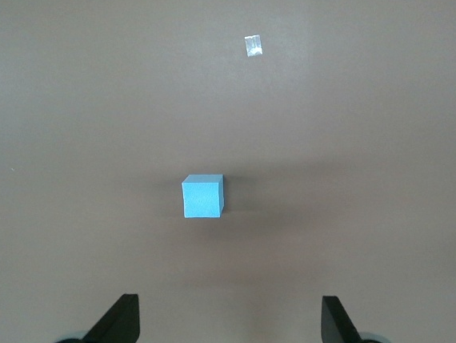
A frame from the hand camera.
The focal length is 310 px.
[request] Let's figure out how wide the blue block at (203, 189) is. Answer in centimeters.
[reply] 6.6cm
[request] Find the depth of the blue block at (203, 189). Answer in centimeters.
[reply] 51.0cm
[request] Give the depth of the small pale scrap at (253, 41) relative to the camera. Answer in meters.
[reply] 0.492m
